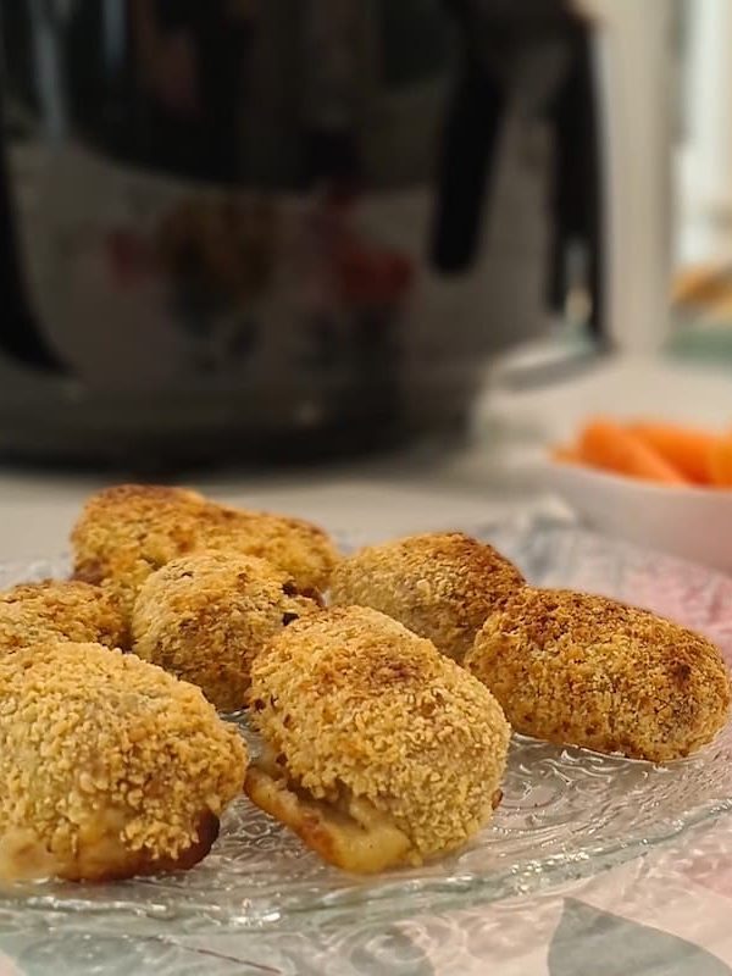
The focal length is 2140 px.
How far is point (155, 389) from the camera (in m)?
0.759
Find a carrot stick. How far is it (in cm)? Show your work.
Position in the image: (625, 453)
Opposite edges: (581, 433), (686, 482)
Size in pixels = √((686 - 581)² + (482 - 433)²) = 116 px
Physical size ≈ 4.1 cm
Distance from the camera = focal length · physical size / size in pixels = 2140 · 4.1 / 116 = 75.6 cm
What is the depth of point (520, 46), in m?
0.788
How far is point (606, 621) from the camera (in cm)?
52.7
